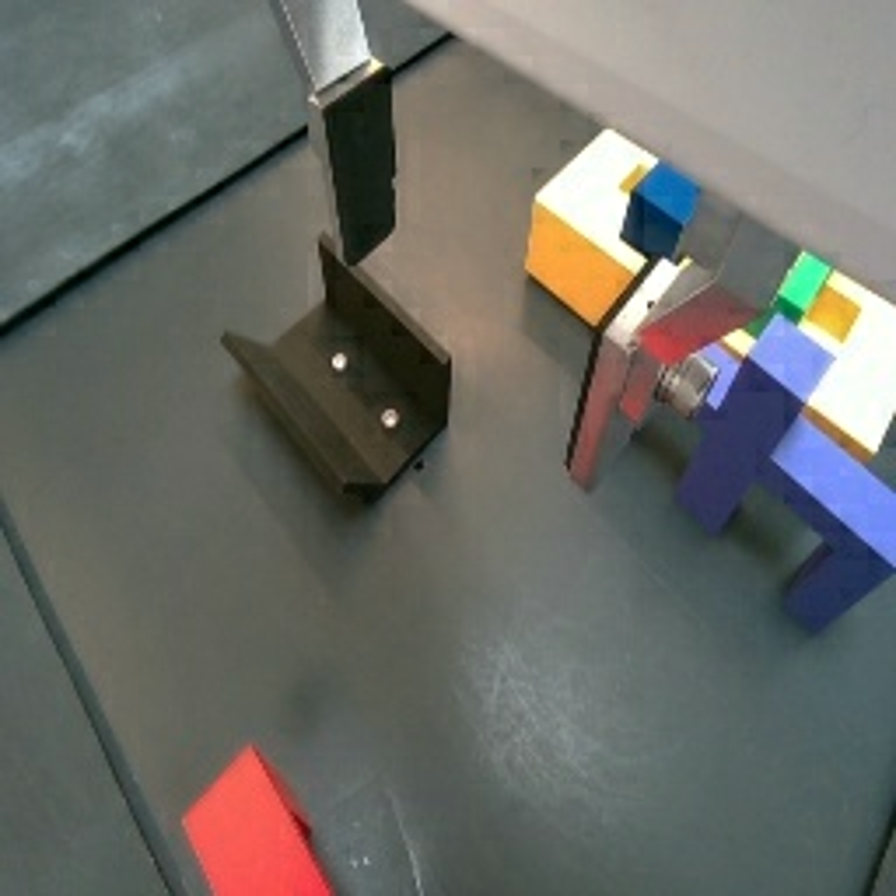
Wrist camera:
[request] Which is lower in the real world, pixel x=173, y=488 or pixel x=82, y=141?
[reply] pixel x=173, y=488
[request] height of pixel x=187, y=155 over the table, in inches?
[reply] 0.8
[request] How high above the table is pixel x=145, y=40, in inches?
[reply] 2.8
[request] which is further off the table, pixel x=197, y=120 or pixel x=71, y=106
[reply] pixel x=71, y=106
